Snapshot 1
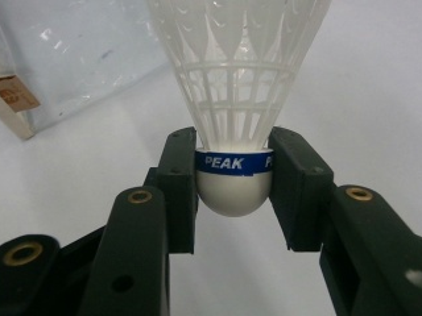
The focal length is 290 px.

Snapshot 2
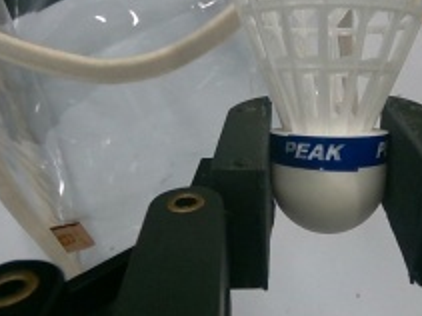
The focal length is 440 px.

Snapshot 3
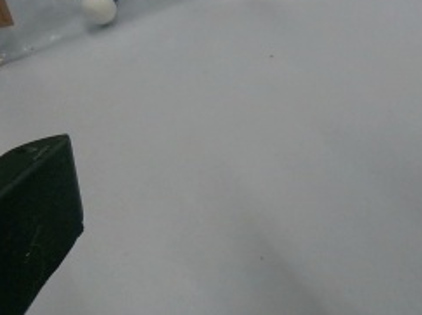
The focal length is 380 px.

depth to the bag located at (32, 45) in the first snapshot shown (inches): 10.1
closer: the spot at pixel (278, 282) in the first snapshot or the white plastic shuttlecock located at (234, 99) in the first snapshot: white plastic shuttlecock located at (234, 99) in the first snapshot
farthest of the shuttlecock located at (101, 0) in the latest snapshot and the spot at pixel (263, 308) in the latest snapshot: shuttlecock located at (101, 0) in the latest snapshot
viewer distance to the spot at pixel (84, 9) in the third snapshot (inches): 11.4
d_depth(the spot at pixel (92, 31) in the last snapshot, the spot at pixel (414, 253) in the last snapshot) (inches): 5.3
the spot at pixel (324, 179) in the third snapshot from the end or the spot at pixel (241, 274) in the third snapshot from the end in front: spot at pixel (324, 179) in the third snapshot from the end
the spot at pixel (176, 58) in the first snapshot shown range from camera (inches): 3.5
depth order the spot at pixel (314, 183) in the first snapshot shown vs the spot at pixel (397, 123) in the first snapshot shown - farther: spot at pixel (397, 123) in the first snapshot shown
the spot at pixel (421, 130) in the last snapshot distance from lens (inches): 8.2
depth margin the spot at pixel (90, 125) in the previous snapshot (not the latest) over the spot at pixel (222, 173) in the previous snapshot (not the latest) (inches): 12.8
